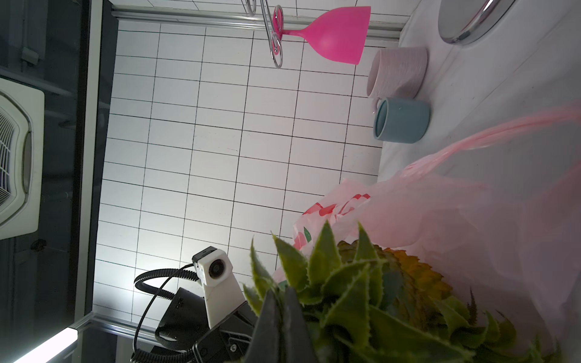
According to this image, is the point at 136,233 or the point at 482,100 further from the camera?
the point at 136,233

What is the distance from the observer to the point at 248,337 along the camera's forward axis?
0.215m

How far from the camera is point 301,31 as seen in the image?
0.385 meters

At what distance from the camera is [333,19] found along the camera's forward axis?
13.90 inches

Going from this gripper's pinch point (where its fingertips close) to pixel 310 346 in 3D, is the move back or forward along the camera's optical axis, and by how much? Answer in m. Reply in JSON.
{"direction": "back", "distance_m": 0.035}

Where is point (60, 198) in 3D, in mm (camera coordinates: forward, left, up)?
(1706, 1866, -132)

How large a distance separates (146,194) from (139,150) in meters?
0.145

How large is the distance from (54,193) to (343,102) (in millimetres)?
2359

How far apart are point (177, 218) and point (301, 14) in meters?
0.719

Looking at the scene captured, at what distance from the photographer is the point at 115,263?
71.7 cm

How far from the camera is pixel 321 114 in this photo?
641 mm

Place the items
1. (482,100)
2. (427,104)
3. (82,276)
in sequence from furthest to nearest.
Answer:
(82,276) > (427,104) > (482,100)

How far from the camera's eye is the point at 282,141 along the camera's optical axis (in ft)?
2.148

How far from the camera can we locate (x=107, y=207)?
720mm

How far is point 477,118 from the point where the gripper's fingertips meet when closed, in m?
0.311

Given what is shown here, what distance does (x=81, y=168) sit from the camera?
60.10 inches

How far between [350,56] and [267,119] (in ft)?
1.103

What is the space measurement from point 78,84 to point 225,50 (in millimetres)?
1632

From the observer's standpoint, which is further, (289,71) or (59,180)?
(59,180)

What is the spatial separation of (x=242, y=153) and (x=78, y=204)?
167.0 centimetres

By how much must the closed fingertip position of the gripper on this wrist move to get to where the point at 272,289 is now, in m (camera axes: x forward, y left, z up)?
(-0.008, 0.005, 0.007)

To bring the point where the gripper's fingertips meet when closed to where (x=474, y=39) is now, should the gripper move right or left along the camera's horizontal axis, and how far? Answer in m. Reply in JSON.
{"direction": "right", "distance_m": 0.253}

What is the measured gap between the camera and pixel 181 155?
0.690 m

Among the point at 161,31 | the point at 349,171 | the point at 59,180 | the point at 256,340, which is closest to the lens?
the point at 256,340

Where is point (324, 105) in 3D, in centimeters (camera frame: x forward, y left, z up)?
(64.0, -13.5, 22.3)

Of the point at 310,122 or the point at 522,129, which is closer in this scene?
the point at 522,129

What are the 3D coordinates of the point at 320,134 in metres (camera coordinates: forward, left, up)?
(0.642, -0.123, 0.140)
